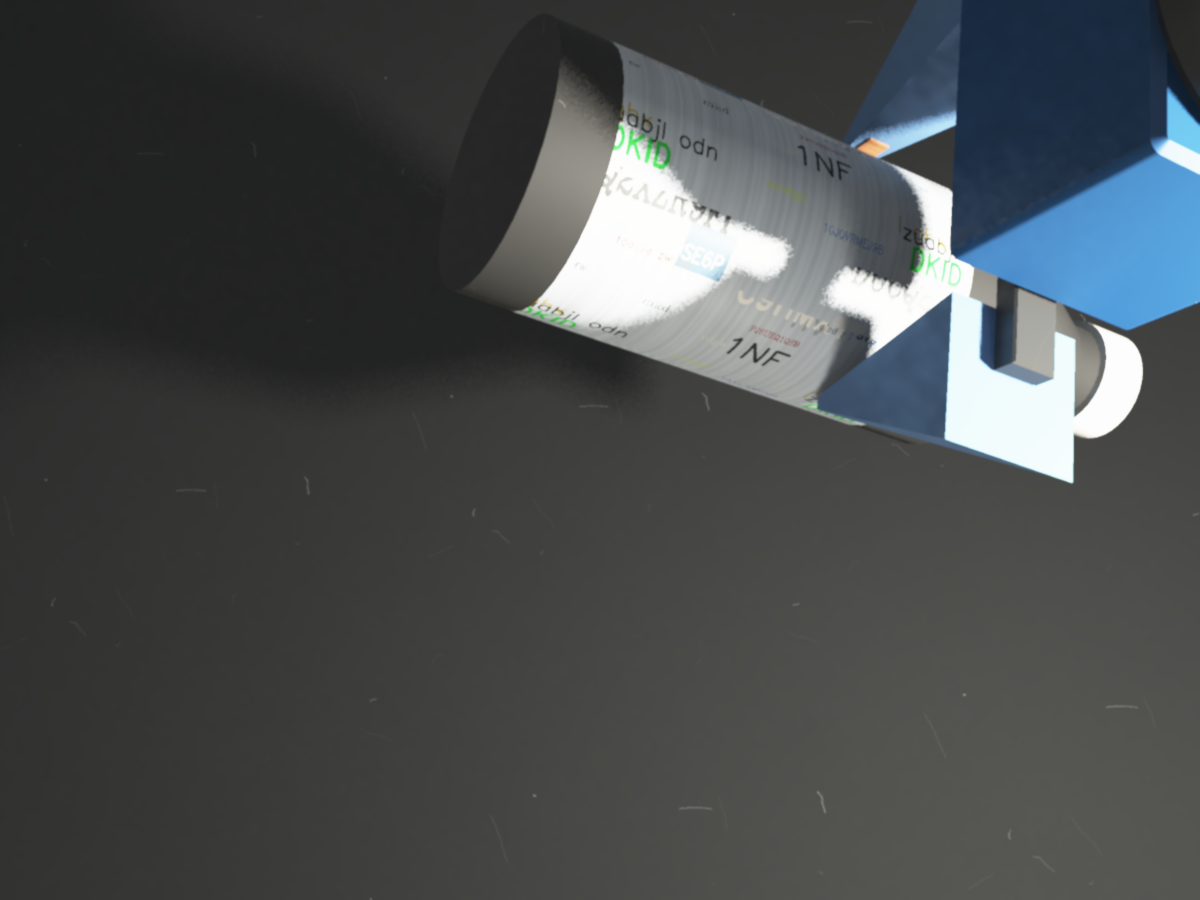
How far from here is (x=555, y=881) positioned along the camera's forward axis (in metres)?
0.536

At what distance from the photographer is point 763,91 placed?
2.252 feet

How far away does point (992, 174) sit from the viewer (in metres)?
0.250

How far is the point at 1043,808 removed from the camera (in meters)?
0.548

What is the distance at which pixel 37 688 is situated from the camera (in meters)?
0.566

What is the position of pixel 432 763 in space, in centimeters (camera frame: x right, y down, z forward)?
(-6.9, 12.9, 55.4)

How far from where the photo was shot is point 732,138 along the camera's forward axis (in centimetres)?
29.3

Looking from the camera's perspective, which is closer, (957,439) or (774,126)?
(957,439)

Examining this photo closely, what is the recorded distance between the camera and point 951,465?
60.6cm

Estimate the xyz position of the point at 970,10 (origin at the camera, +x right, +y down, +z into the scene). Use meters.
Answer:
(0.075, -0.089, 0.271)

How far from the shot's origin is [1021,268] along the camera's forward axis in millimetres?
256

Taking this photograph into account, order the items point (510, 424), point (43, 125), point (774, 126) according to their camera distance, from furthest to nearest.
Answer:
1. point (43, 125)
2. point (510, 424)
3. point (774, 126)

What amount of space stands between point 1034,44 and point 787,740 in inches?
14.40

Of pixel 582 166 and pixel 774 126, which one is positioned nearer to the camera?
pixel 582 166

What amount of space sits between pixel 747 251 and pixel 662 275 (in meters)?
0.020

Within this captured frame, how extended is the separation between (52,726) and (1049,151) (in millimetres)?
476

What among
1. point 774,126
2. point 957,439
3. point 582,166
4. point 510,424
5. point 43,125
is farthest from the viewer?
point 43,125

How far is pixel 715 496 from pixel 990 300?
0.950 ft

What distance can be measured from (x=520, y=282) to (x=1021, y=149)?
106mm

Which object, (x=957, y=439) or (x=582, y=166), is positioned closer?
(x=957, y=439)

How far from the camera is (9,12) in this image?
27.75 inches

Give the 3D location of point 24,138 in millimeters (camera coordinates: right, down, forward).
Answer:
(-289, -156, 674)

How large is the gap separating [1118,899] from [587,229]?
0.397m
